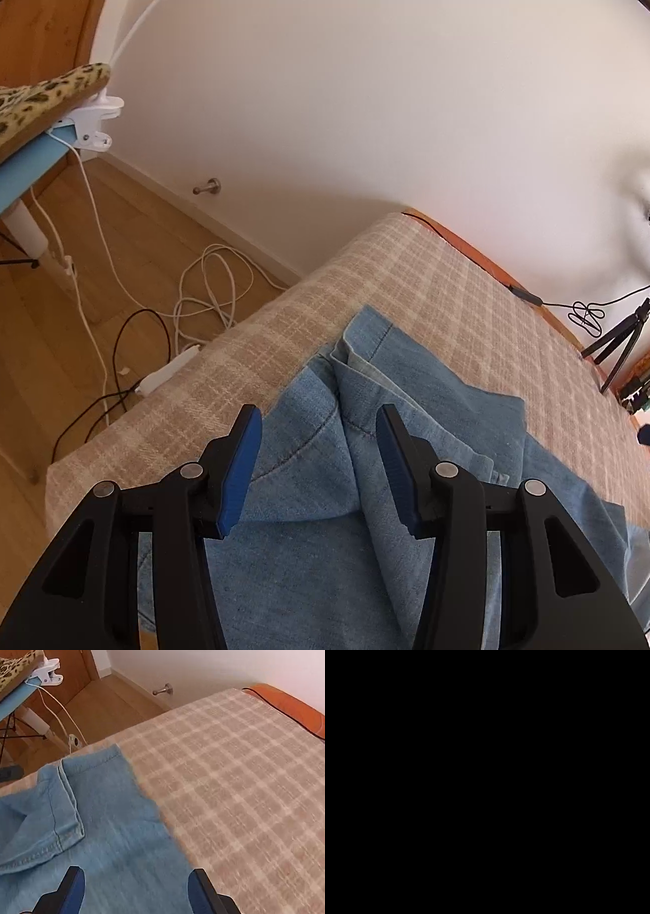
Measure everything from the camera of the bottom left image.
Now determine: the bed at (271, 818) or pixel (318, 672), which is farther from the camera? Pixel (318, 672).
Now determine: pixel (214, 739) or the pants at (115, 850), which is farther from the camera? Pixel (214, 739).
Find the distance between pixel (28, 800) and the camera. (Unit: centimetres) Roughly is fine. 30 cm.
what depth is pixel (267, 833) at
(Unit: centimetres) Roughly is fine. 24 cm.
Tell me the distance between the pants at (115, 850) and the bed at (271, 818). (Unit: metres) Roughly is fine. 0.17 m.
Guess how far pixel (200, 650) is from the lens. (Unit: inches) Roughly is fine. 26 in.
